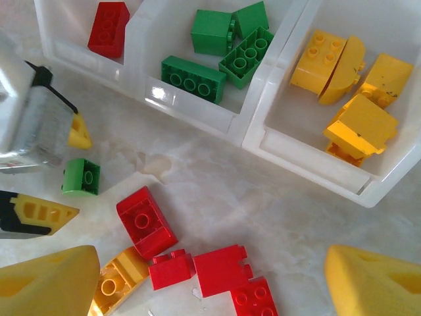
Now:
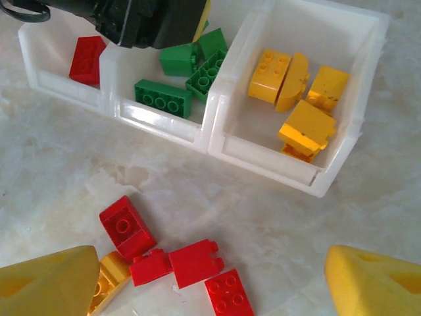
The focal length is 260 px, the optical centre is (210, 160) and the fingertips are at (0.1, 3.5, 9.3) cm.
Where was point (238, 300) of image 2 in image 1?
[267, 314]
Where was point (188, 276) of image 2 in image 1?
[213, 284]
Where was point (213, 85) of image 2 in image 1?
[258, 69]
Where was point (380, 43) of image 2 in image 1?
out of view
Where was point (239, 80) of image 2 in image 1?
[289, 65]
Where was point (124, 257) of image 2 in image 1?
[142, 255]
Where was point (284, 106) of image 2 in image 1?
[330, 99]
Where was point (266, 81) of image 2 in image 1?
[315, 69]
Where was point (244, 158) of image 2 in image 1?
[283, 156]
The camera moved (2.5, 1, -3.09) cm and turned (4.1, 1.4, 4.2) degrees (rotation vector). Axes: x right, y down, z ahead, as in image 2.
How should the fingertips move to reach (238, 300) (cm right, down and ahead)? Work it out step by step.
Match in image 1: (267, 314)
Lens distortion: small
Corrected for the turn = (267, 314) rotated by (-4.1, -1.4, -4.2) degrees = (275, 335)
Disparity in x = 275 - 238 = 37 px
Pixels from centre = 275 - 210 = 65 px
Depth = (focal length · move right - pixels from centre · move ahead) / disparity = (260 · 2.5 - 65 · (-3.09)) / 37 = (650 - (-200.85)) / 37 = 850.85 / 37 = 23.0 cm
Right of the camera = (x - centre x) · depth / focal length = (238 - 210) · 23.0 / 260 = 2.5 cm
Down from the camera = (y - centre y) · depth / focal length = (300 - 160) · 23.0 / 260 = 12.4 cm
Offset = (right, down, depth) - fingertips = (2.5, 12.4, 23.0) - (0.1, 3.5, 9.3) = (2.4, 8.9, 13.7) cm
Would the fingertips close on that exact spot? no
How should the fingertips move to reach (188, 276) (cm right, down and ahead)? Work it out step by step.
Match in image 1: (213, 284)
Lens distortion: small
Corrected for the turn = (213, 284) rotated by (-4.1, -1.4, -4.2) degrees = (217, 307)
Disparity in y = 307 - 276 = 31 px
Pixels from centre = 307 - 160 = 147 px
Depth = (focal length · move down - pixels from centre · move ahead) / disparity = (260 · 1 - 147 · (-3.09)) / 31 = (260 - (-454.23)) / 31 = 714.23 / 31 = 23.0 cm
Right of the camera = (x - centre x) · depth / focal length = (188 - 210) · 23.0 / 260 = -1.9 cm
Down from the camera = (y - centre y) · depth / focal length = (276 - 160) · 23.0 / 260 = 10.3 cm
Offset = (right, down, depth) - fingertips = (-1.9, 10.3, 23.0) - (0.1, 3.5, 9.3) = (-2.0, 6.8, 13.7) cm
Would the fingertips close on that exact spot? no
